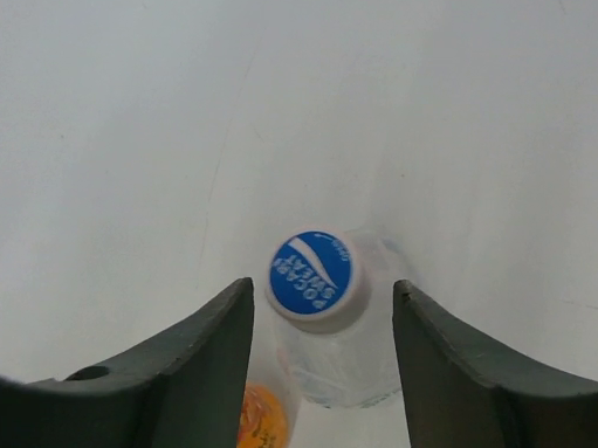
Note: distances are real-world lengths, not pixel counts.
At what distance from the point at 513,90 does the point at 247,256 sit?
9.57 inches

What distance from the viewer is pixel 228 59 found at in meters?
0.44

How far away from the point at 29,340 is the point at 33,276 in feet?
0.18

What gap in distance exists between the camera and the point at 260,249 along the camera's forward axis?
35.5 cm

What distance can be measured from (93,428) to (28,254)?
0.42 meters

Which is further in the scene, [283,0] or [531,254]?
[283,0]

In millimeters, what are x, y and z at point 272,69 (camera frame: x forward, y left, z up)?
(419, 24, 139)

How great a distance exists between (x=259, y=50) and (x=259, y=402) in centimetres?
31.2

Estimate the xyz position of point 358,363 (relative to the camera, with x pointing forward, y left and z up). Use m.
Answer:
(0.152, -0.020, -0.047)

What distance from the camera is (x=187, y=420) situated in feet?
0.26

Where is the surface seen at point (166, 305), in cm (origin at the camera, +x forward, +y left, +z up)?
(35.9, 10.2, -6.4)

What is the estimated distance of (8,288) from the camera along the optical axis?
1.328 ft

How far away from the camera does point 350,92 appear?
38.7 cm

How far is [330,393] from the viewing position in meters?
0.17

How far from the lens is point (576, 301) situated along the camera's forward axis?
28.1 cm

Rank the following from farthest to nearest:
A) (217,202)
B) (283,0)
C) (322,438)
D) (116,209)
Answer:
(283,0) > (116,209) > (217,202) > (322,438)

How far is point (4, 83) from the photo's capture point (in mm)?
508

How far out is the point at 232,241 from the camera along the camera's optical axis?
36.4cm

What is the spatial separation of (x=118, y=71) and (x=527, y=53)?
0.38m

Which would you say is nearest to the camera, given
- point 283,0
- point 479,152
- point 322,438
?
point 322,438

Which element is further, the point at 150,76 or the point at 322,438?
the point at 150,76

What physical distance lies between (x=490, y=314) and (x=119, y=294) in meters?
0.28

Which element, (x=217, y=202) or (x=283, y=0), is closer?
(x=217, y=202)
